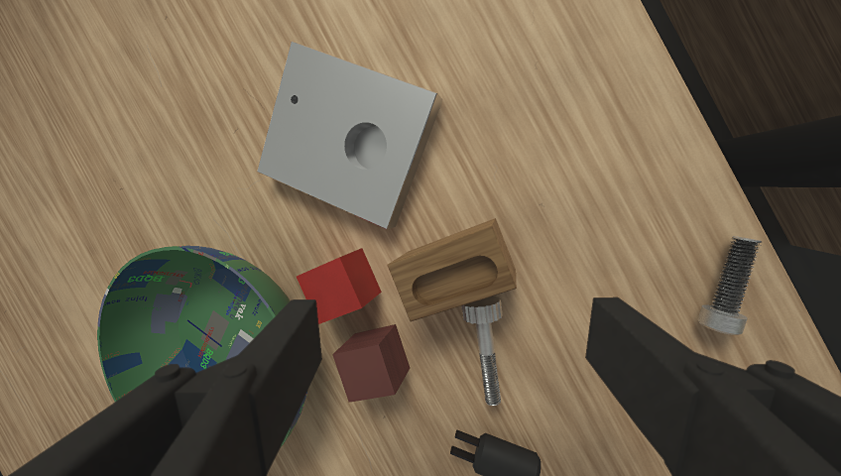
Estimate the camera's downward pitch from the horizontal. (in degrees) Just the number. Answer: 73
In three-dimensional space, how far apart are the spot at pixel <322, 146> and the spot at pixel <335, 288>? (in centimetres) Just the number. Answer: 9
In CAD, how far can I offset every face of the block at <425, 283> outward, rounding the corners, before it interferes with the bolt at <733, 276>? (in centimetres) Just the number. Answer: 10
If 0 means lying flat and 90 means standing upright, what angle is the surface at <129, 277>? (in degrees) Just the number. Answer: 82
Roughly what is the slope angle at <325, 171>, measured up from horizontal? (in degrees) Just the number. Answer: 0
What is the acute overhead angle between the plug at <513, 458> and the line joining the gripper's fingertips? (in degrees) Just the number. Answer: 14
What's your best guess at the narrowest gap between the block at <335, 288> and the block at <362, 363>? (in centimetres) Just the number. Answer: 2
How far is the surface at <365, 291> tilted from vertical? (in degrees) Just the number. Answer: 0
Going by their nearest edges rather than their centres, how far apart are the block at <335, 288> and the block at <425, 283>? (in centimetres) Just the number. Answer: 3
